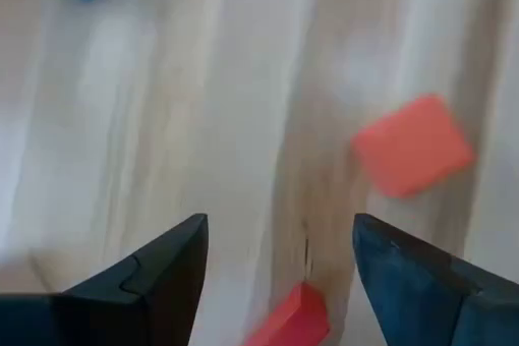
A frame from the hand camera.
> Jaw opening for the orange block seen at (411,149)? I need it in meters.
0.036 meters
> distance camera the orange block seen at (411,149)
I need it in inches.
4.8 inches
